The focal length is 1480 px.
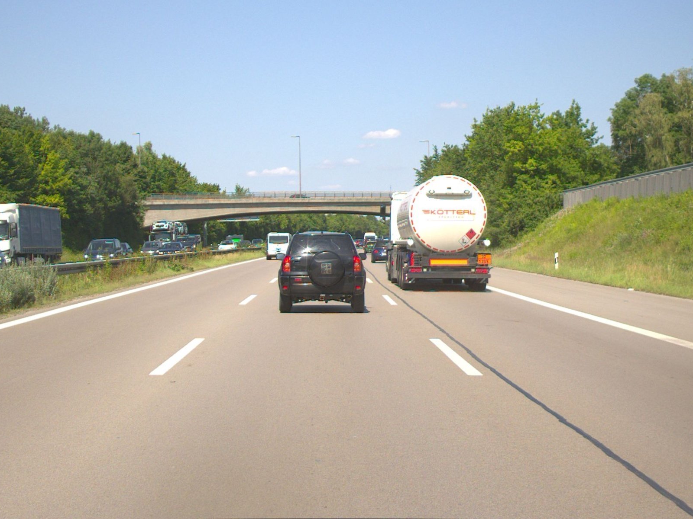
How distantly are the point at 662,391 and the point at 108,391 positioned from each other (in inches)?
220

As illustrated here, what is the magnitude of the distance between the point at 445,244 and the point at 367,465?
32.4m

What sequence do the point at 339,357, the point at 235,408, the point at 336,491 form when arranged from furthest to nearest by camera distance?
the point at 339,357, the point at 235,408, the point at 336,491

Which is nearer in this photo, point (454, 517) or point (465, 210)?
point (454, 517)

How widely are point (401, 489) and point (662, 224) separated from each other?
214ft

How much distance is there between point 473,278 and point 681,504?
33757 mm

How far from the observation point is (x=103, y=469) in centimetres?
964

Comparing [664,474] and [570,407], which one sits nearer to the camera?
[664,474]

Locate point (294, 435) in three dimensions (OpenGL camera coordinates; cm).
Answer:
(-40, -135, -1142)

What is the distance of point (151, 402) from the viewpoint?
13804 mm

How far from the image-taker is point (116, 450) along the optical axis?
10607mm

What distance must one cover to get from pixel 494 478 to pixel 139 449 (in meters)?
2.67

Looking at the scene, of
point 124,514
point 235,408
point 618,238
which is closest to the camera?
point 124,514

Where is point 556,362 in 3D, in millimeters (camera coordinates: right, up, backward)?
(2596, -1270, -18406)

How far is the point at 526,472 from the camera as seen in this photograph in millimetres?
9766

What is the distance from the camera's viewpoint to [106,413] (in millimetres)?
12749

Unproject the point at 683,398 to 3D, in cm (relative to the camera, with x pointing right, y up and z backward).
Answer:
(327, -134, -1445)

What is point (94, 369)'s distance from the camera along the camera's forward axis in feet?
56.2

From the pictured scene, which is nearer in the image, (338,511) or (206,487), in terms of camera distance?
(338,511)

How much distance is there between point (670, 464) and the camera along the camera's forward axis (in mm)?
10089

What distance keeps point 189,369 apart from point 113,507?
889 cm

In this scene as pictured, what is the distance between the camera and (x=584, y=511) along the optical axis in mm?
8367

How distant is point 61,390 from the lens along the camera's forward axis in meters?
14.6
